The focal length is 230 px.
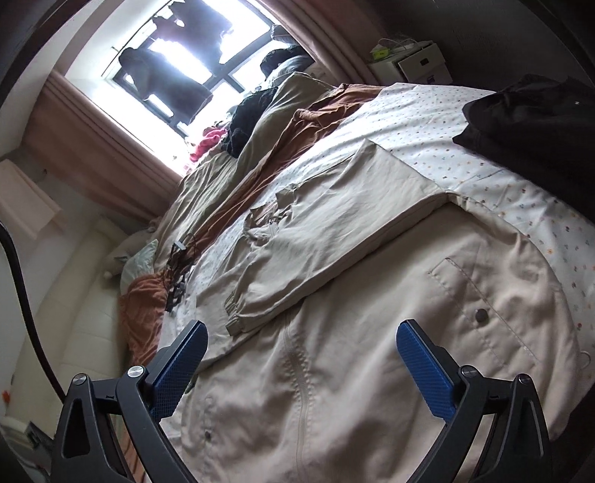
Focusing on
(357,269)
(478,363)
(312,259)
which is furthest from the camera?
(312,259)

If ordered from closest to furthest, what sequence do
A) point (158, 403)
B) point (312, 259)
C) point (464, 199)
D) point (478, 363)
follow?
point (158, 403), point (478, 363), point (464, 199), point (312, 259)

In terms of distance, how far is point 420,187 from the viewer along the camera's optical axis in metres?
0.325

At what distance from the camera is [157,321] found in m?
0.850

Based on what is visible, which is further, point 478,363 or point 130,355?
point 130,355

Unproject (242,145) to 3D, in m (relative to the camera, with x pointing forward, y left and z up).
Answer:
(1.078, 0.277, 0.485)

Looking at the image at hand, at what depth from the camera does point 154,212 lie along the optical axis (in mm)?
1559

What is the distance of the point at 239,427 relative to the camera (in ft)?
0.862

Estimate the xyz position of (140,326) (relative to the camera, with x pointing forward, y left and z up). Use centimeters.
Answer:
(86.7, 75.0, -38.8)

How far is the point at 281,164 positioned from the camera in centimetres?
82.4

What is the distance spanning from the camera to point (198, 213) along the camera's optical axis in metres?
1.093

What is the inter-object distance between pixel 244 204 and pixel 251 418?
0.691 m

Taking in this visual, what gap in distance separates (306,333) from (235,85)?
2521 mm

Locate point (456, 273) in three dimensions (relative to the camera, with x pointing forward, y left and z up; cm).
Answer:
(21.2, -17.6, -3.2)

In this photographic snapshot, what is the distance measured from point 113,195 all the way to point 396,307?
1946 millimetres

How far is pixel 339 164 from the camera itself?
550 millimetres

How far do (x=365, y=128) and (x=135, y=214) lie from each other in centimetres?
172.4

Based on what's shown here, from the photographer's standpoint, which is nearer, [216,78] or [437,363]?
[437,363]

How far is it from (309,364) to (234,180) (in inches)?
33.55

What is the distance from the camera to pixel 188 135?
2.122 m

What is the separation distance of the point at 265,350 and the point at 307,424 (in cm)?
15.5

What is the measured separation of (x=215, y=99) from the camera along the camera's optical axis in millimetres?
2004

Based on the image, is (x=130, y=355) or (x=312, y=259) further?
(x=130, y=355)
